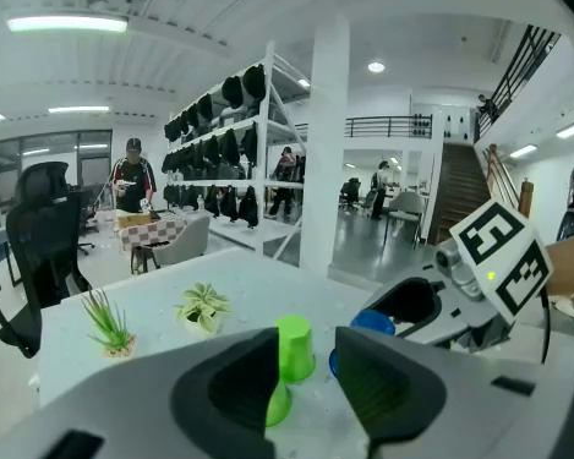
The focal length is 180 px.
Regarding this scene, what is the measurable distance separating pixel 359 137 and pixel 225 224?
645.3 centimetres

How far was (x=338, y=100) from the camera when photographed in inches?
49.79

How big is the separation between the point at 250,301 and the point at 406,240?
10.423 ft

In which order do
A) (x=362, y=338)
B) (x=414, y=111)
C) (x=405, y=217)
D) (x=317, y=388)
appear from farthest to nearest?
(x=414, y=111)
(x=405, y=217)
(x=317, y=388)
(x=362, y=338)

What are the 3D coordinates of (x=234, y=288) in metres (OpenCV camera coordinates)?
(-0.133, 0.146, 0.444)

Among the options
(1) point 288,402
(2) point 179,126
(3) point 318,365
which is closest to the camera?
(1) point 288,402

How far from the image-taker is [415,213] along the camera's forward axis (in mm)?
2277

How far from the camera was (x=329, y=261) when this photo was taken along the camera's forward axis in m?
1.690

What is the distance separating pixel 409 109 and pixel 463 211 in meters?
4.533

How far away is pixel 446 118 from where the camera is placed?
178.34 inches

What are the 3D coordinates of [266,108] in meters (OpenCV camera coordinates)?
(-0.146, -0.783, 1.083)

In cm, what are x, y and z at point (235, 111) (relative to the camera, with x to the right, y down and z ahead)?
(-45.1, -100.1, 142.4)

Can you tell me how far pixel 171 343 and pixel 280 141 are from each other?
1.789 m

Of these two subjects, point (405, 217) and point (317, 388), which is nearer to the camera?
point (317, 388)

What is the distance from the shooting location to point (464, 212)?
267.8 cm

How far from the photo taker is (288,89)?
1.403 metres

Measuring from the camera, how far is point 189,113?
5.260ft

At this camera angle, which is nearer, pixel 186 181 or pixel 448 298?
pixel 448 298

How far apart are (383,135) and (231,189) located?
644.3 centimetres

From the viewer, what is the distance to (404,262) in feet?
6.173

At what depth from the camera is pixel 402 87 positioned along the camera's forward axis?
4811 mm

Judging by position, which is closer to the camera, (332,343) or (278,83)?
(332,343)

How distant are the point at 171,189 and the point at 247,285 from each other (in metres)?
2.320
